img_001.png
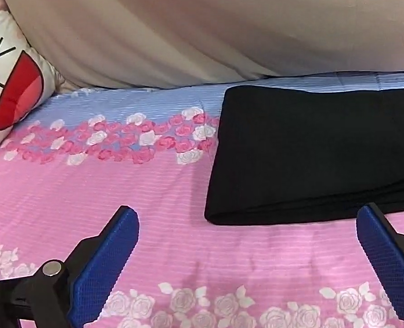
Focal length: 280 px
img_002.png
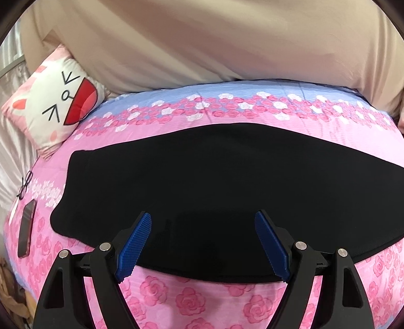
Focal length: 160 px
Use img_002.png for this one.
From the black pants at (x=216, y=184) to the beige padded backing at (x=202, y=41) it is 35.2 cm.
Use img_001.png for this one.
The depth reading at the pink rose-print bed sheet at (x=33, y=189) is 39.5 cm.
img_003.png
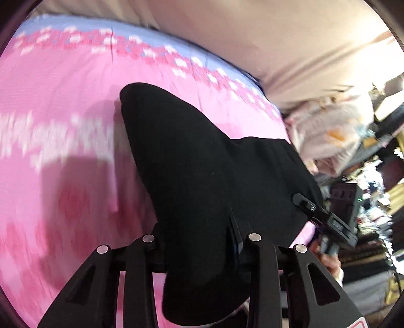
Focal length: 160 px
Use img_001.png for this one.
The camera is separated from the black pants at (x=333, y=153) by 27.4 cm.
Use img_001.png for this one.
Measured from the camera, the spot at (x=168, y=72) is 51.1 cm away.
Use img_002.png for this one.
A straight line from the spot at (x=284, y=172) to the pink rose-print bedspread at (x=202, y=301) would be 19.3 cm long.
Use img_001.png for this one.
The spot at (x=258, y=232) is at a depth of 27.5 cm.
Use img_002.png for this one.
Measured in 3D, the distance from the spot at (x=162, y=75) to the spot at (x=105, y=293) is 52.9 cm.
